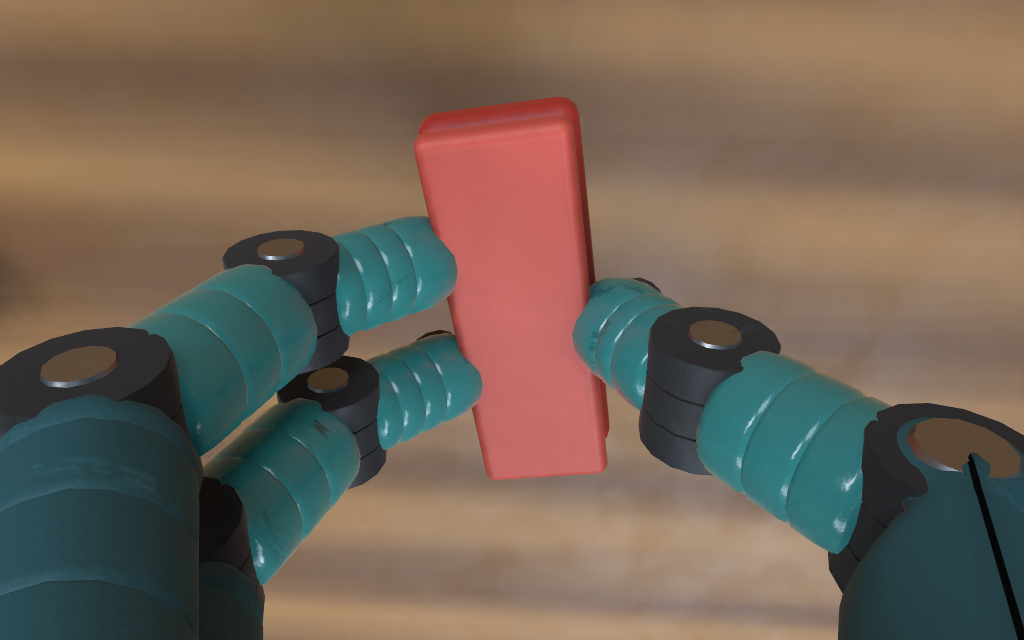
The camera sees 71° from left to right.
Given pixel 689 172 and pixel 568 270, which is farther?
pixel 689 172

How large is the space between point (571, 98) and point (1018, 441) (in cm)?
11.2

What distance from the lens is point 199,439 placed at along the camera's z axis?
0.269 feet

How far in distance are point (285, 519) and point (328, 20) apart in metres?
0.11

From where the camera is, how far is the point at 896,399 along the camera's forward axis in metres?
0.20

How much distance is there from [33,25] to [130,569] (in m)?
0.15

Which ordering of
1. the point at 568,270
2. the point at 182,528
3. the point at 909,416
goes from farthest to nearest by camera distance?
the point at 568,270 > the point at 909,416 > the point at 182,528

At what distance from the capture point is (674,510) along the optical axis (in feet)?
0.73

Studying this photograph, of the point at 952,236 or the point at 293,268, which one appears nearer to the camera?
the point at 293,268

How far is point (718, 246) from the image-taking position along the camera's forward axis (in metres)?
0.18

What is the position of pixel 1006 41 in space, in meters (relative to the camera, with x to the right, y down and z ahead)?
(0.107, -0.060, 0.156)

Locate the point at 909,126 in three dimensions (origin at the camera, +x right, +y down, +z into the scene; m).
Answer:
(0.091, -0.044, 0.165)

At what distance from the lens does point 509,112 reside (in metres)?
0.11

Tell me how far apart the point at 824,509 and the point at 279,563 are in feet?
0.23

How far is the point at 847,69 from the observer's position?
159 mm

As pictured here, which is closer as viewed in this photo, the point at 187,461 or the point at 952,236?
the point at 187,461

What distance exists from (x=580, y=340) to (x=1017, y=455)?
6.1 cm

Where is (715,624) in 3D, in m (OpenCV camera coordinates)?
(0.070, 0.105, 0.248)

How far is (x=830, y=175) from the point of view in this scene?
0.560 feet

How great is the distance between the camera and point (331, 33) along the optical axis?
0.511ft

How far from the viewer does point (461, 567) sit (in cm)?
23.5

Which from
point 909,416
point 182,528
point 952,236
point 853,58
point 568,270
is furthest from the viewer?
point 952,236
